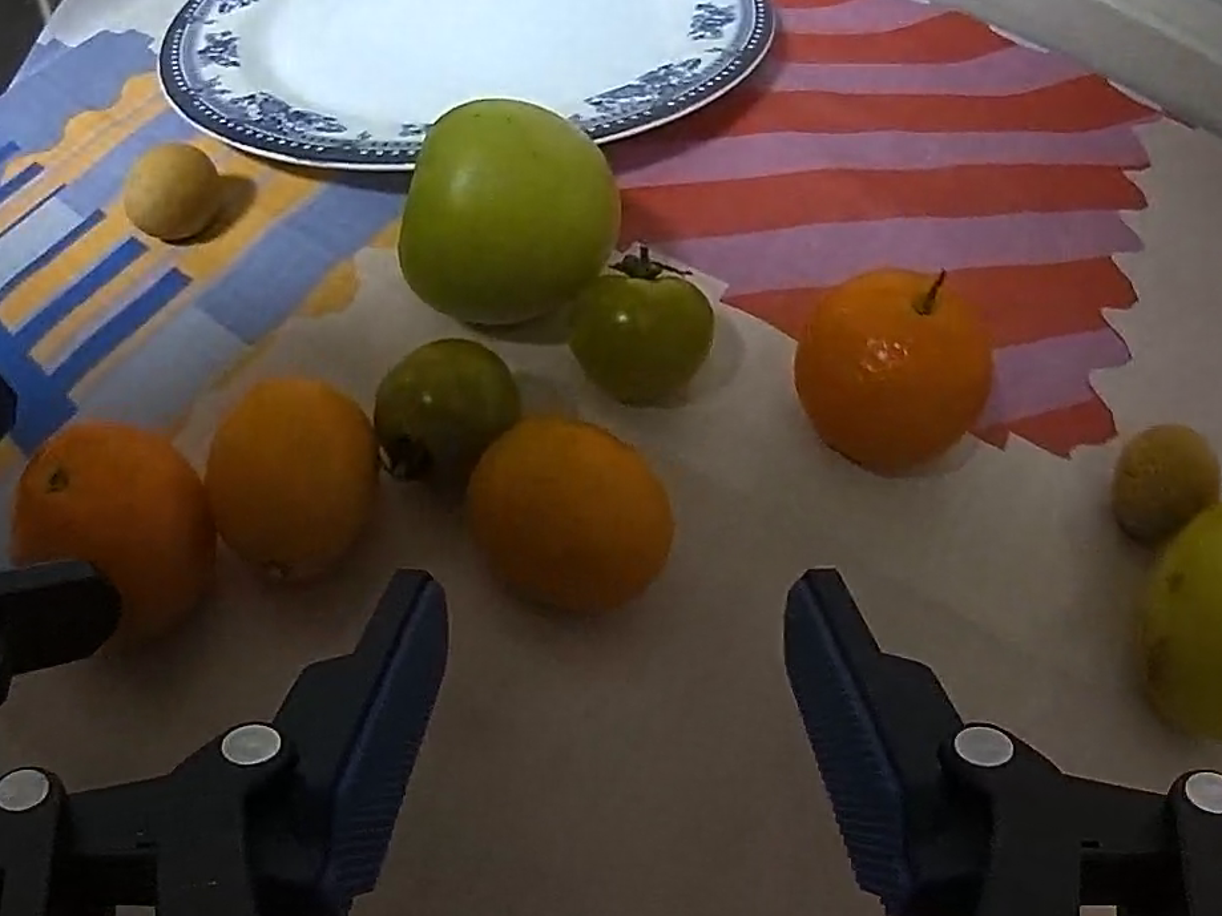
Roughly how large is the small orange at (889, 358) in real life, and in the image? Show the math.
Physical size ≈ 3.9 cm
Opposite edges: (847, 280), (940, 454)
Size in the image = sqrt((940 - 847)^2 + (454 - 280)^2) = 197 px
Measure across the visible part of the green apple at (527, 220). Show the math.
Physical size ≈ 4.3 cm
Opposite edges: (410, 190), (613, 243)
Size in the image = sqrt((613 - 410)^2 + (243 - 190)^2) = 210 px
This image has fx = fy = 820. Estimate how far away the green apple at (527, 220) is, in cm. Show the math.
Depth = focal length * physical size / size in the image = 820 * 4.3 / 210 = 16.8 cm
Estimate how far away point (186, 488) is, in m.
0.128
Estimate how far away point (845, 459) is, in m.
0.167
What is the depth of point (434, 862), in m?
0.114
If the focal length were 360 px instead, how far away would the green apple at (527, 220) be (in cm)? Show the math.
Depth = focal length * physical size / size in the image = 360 * 4.3 / 210 = 7.4 cm
